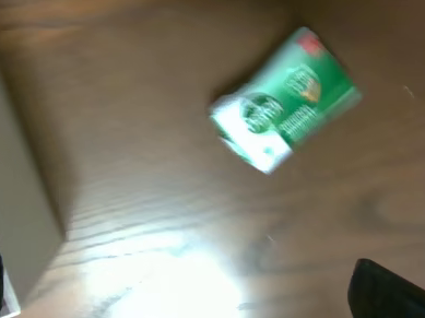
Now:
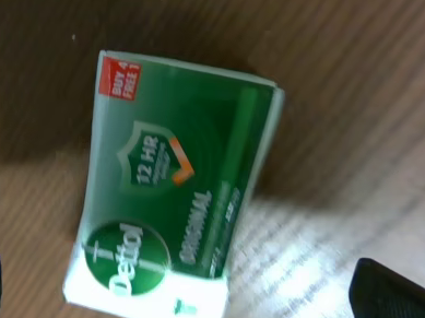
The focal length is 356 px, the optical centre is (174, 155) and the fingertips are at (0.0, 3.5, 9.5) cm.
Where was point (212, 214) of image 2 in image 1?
[307, 118]
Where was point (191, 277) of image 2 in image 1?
[282, 138]
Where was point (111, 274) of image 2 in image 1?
[248, 116]
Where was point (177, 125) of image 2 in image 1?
[321, 77]
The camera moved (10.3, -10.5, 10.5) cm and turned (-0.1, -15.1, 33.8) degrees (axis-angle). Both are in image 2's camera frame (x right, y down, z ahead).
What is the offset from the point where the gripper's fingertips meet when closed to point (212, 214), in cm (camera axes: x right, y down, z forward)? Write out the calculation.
Same point in image 1: (307, 118)
Lens distortion: small
Corrected for the turn = (307, 118) rotated by (0.1, 15.1, -33.8) degrees = (370, 6)
Parallax in y = 6 − 214 = -208 px
Pixels from centre = 6 − 155 = -149 px
Depth = (focal length × move down − pixels from centre × move ahead) ÷ parallax = (356 × (-10.5) − (-149) × 10.5) ÷ (-208) = (-3738 − (-1564.5)) ÷ (-208) = -2173.5 ÷ (-208) = 10.4 cm
Right of the camera = (x − centre x) × depth ÷ focal length = (212 − 174) × 10.4 ÷ 356 = 1.1 cm
Down from the camera = (y − centre y) × depth ÷ focal length = (214 − 155) × 10.4 ÷ 356 = 1.7 cm
Offset = (right, down, depth) − fingertips = (1.1, 1.7, 10.4) − (0.0, 3.5, 9.5) = (1.1, -1.8, 0.9) cm
If I closed now, would that point be between the fingertips? no
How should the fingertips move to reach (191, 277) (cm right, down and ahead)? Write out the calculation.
Same point in image 1: (282, 138)
Lens distortion: small
Corrected for the turn = (282, 138) rotated by (0.1, 15.1, -33.8) degrees = (357, 42)
Parallax in y = 42 − 277 = -235 px
Pixels from centre = 42 − 155 = -113 px
Depth = (focal length × move down − pixels from centre × move ahead) ÷ parallax = (356 × (-10.5) − (-113) × 10.5) ÷ (-235) = (-3738 − (-1186.5)) ÷ (-235) = -2551.5 ÷ (-235) = 10.9 cm
Right of the camera = (x − centre x) × depth ÷ focal length = (191 − 174) × 10.9 ÷ 356 = 0.5 cm
Down from the camera = (y − centre y) × depth ÷ focal length = (277 − 155) × 10.9 ÷ 356 = 3.7 cm
Offset = (right, down, depth) − fingertips = (0.5, 3.7, 10.9) − (0.0, 3.5, 9.5) = (0.5, 0.2, 1.4) cm
If I closed now, would that point be between the fingertips? maybe
